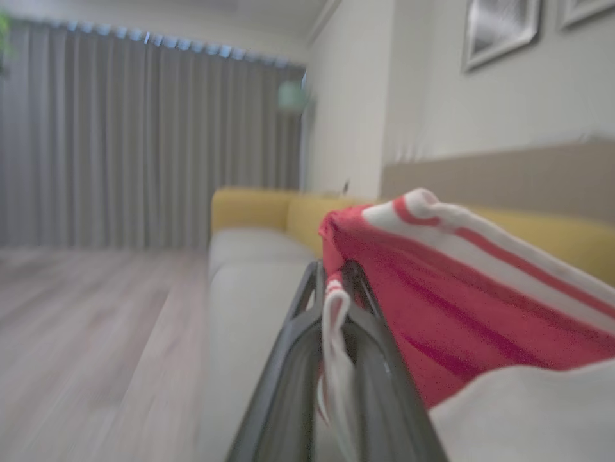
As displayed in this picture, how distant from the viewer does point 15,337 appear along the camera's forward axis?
1350 mm

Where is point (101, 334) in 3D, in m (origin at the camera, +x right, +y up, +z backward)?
(-0.913, -0.461, -1.422)

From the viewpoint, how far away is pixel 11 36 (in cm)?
274.8

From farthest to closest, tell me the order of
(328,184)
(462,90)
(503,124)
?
(328,184)
(462,90)
(503,124)

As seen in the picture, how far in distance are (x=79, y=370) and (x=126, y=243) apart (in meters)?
2.267

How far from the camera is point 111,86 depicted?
2.998 m

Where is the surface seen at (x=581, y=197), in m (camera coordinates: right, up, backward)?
(0.721, 0.091, -0.758)

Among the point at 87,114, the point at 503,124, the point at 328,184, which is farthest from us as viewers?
the point at 87,114

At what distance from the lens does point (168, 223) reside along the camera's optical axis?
326.1cm

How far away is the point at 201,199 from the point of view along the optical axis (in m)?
3.327

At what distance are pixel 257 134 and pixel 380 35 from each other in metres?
1.833

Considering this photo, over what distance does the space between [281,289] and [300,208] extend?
1.293 meters

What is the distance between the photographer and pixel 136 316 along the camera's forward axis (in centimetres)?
162.4

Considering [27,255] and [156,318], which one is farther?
[27,255]

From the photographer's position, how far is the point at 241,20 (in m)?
3.125

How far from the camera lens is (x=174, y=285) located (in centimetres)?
213.3

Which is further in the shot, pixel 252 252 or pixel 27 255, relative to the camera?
pixel 27 255

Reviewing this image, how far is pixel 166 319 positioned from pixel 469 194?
1.513 meters

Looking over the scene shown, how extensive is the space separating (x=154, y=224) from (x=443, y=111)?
9.190 ft

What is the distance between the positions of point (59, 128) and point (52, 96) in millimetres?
275

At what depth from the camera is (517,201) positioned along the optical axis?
3.096ft

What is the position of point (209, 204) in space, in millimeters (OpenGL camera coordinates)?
(-1012, 273, -3352)

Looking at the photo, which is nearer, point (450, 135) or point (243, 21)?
point (450, 135)
